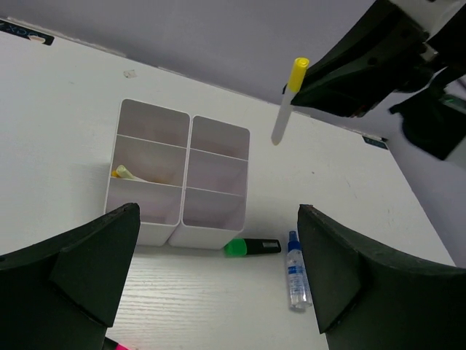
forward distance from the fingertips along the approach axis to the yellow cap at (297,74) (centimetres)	14.6
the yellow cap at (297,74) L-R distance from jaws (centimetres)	right by 6.5
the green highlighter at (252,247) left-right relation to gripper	right
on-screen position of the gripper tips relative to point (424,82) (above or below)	below
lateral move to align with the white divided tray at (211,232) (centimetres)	left by 1.8
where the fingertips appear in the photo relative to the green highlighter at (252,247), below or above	above
